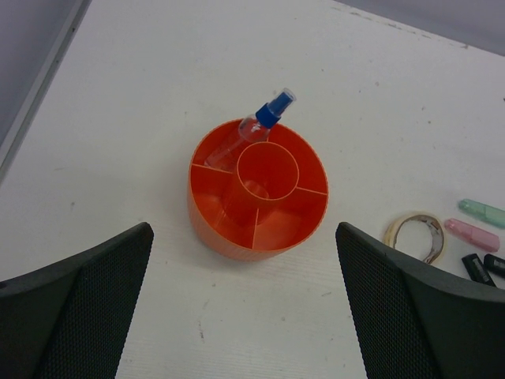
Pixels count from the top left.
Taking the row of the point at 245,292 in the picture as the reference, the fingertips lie above it.
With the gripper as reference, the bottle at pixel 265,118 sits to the right.
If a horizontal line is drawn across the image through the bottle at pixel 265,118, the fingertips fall below it.
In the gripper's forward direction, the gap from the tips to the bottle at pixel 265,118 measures 18.1 centimetres.
